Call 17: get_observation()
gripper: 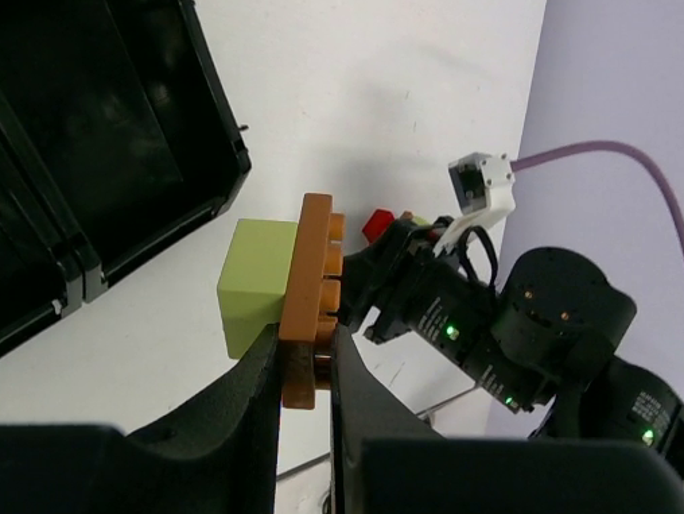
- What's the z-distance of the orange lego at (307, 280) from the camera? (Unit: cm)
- About 14.3 centimeters
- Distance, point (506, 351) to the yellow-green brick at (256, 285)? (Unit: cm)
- About 23.6 centimeters
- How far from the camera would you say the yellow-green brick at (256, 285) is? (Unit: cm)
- About 14.2 centimeters
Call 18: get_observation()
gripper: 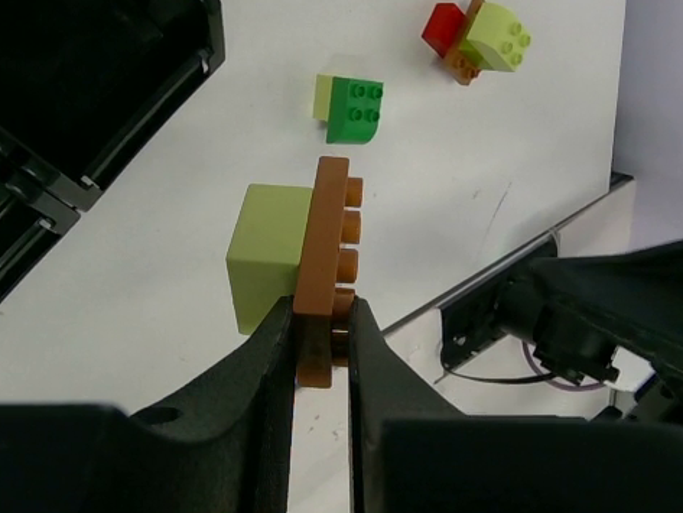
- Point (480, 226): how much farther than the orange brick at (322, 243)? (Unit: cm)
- About 44.3 centimeters
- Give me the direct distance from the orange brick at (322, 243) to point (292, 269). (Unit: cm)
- About 1.0 centimeters
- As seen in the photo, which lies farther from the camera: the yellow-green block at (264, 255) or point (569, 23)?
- Point (569, 23)
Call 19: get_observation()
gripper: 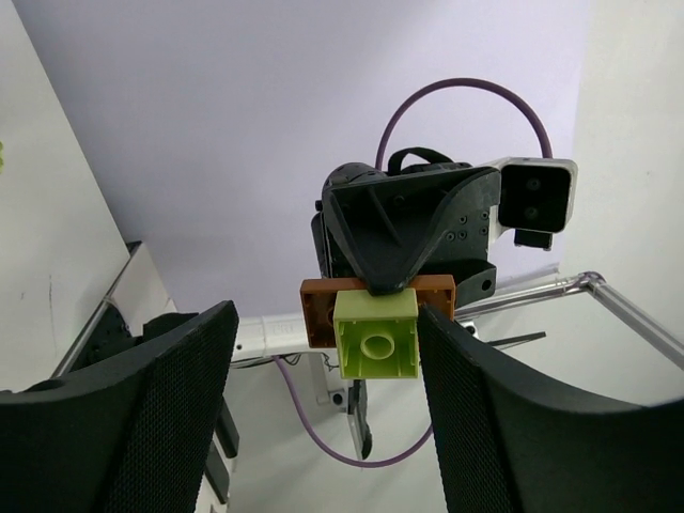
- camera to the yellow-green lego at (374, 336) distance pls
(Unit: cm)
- About 16.5 centimeters
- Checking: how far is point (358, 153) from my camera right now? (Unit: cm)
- About 75.8 centimeters
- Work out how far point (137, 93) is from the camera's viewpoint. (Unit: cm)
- About 65.2 centimeters
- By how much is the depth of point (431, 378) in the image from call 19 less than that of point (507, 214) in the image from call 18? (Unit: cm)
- 49.5 centimeters
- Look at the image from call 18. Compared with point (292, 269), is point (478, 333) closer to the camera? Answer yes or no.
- No
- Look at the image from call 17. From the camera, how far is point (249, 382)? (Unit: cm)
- About 9.7 centimeters
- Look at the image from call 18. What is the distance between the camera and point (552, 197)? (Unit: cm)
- About 66.1 centimeters
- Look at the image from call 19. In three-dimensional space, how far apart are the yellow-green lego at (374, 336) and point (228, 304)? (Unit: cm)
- About 5.9 centimeters
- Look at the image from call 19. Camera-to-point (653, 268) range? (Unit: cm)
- About 105.1 centimeters
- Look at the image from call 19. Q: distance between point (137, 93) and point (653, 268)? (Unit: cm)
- About 121.9 centimeters
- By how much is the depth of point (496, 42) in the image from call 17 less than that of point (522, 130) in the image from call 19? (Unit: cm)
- 11.7 centimeters
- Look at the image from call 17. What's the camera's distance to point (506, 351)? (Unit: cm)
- About 33.3 centimeters
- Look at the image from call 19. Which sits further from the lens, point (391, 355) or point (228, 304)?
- Point (391, 355)
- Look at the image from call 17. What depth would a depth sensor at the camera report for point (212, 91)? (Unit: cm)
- About 30.3 centimeters
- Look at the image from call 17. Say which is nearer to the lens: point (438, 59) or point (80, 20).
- Point (80, 20)
